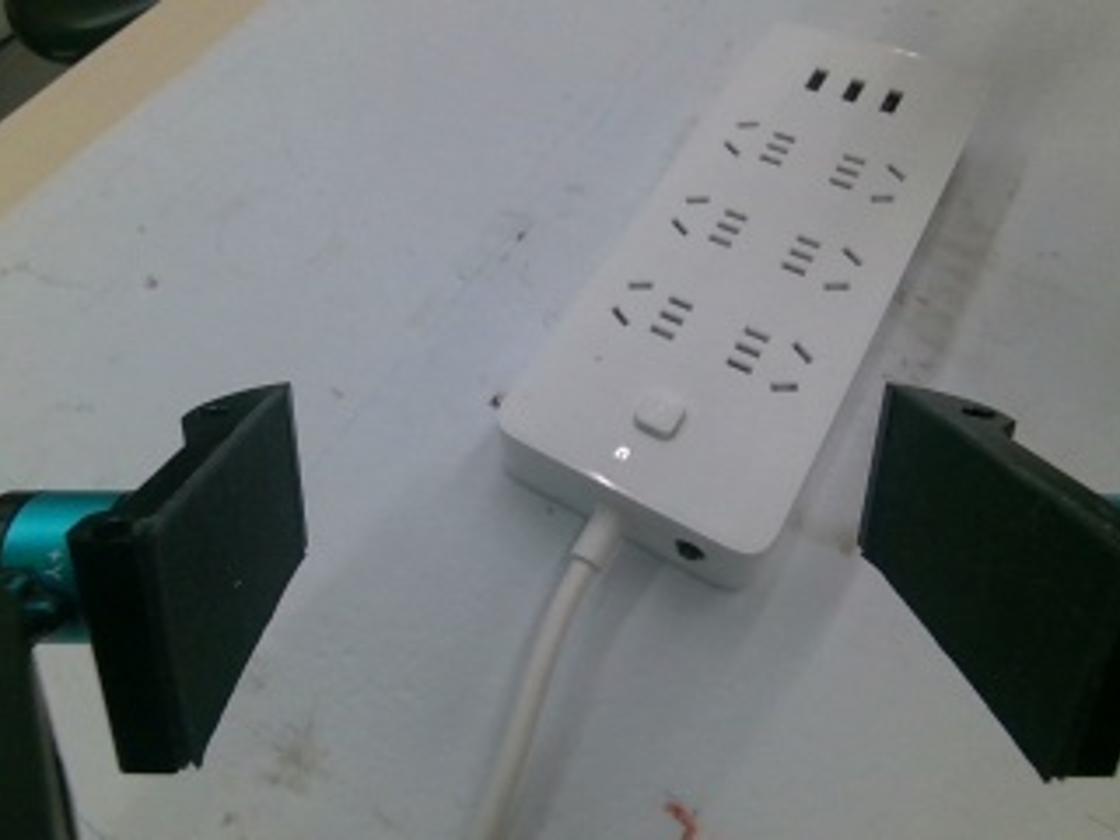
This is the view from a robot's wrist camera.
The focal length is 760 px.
**Question:** How wide does the hand have to open to take the white power strip?
**Answer:** 84 millimeters

**Question:** The white power strip is how far from the camera?
**Answer:** 216 millimeters

